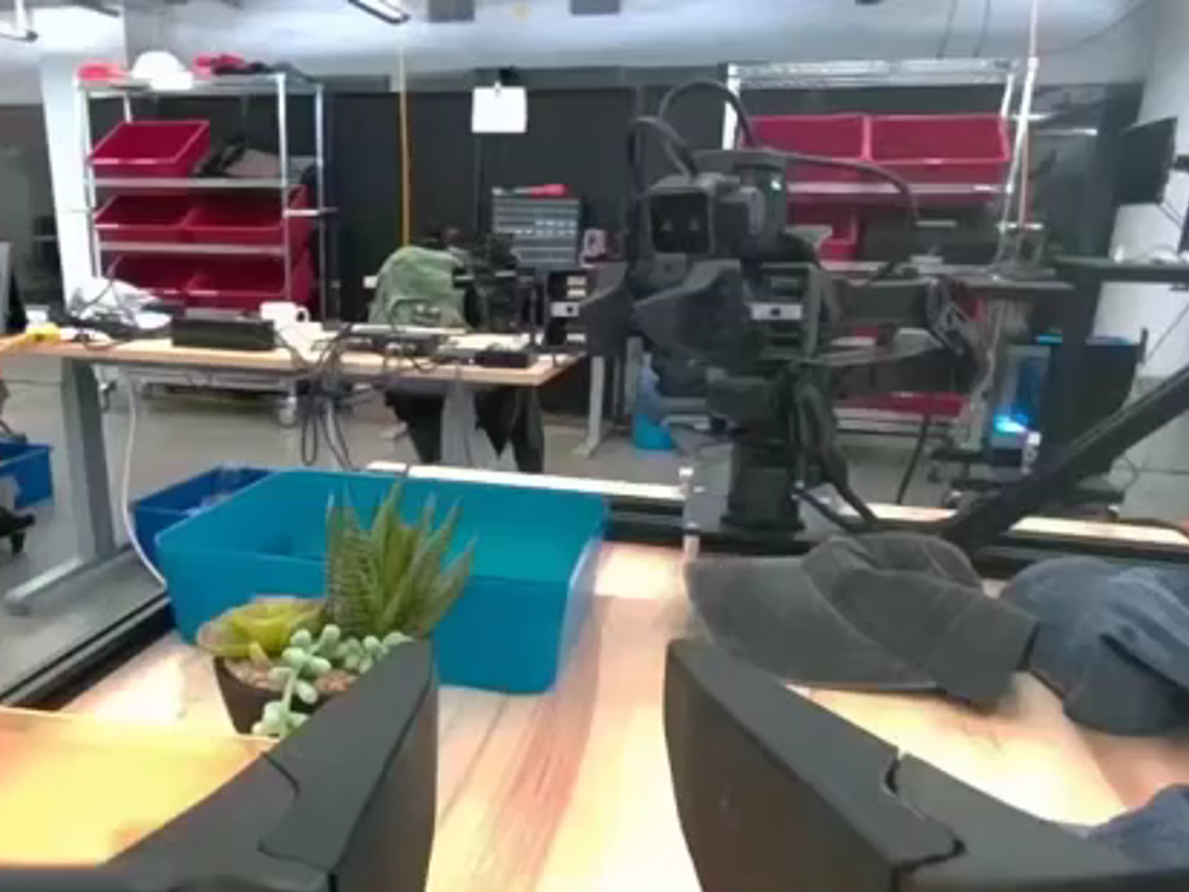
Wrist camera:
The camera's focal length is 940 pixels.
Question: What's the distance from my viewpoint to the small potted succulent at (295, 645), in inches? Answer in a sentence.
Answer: Seen from the camera, the small potted succulent at (295, 645) lies at a depth of 16in.

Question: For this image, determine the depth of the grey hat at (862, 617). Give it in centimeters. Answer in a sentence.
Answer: The depth of the grey hat at (862, 617) is 55cm.

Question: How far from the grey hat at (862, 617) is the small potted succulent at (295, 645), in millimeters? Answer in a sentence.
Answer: Between the small potted succulent at (295, 645) and the grey hat at (862, 617), the distance is 342mm.

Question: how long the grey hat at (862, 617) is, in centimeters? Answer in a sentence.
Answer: The true length of the grey hat at (862, 617), not its pixel size, is 20cm.

